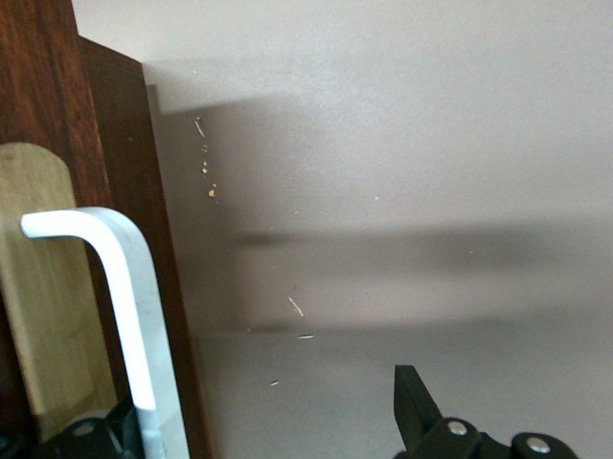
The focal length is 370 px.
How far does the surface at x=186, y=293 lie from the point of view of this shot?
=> Estimated at 285 mm.
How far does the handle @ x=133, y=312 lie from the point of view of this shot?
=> Estimated at 110 mm.
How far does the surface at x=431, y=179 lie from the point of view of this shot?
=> Estimated at 235 mm.
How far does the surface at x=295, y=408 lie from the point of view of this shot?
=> Estimated at 284 mm.
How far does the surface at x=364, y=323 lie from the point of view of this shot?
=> Estimated at 261 mm.
